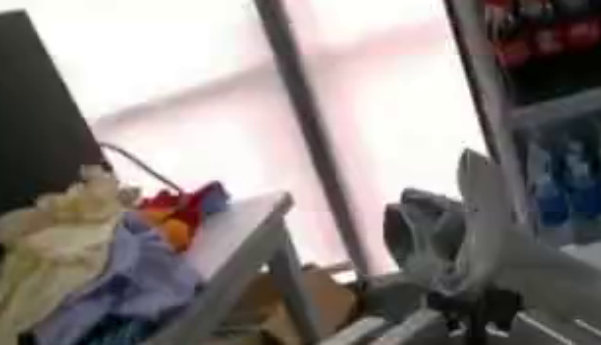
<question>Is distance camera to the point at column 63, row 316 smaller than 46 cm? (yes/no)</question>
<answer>No.</answer>
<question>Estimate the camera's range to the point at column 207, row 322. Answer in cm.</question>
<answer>81.5 cm, roughly.</answer>
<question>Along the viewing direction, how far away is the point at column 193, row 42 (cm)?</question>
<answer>Depth: 218.0 cm.</answer>
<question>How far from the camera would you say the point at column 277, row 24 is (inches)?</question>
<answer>It's roughly 79.4 in from the lens.</answer>
